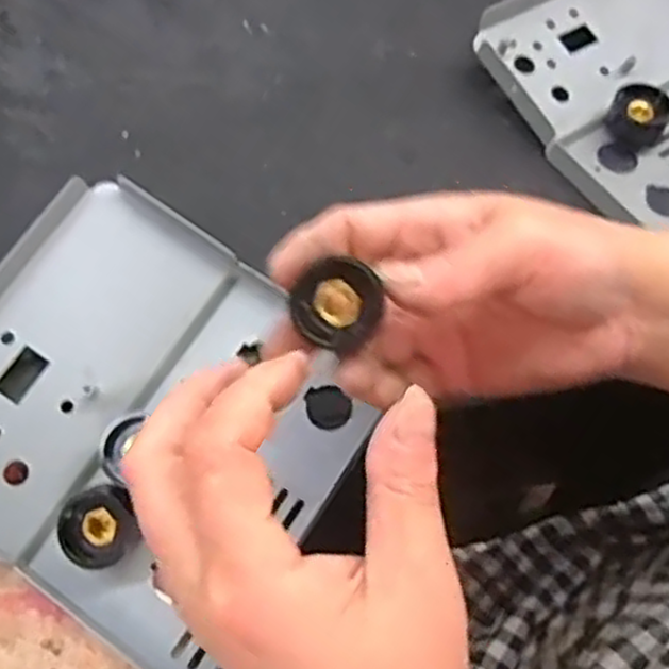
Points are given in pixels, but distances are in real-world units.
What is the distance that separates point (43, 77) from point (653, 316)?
34.3 centimetres

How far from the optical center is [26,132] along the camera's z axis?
0.417m

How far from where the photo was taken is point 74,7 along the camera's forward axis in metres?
0.471

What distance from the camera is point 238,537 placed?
0.663 ft

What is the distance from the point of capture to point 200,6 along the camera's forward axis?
18.64 inches

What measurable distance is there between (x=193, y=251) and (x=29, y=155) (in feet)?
0.388

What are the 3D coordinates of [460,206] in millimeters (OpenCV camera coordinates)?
(44, -46, 286)

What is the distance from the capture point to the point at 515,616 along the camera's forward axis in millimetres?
437

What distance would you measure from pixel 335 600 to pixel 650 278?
0.160 m

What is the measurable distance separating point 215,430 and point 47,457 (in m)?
0.168

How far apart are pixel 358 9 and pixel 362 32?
23 mm

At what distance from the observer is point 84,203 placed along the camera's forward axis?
1.189 feet

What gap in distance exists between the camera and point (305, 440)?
1.154 ft

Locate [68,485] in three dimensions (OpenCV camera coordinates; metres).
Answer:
(-0.112, 0.063, 0.344)

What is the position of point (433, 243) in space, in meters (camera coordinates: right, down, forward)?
(0.034, -0.033, 0.286)

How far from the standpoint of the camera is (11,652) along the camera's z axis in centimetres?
32.6

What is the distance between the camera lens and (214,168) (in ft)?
1.370
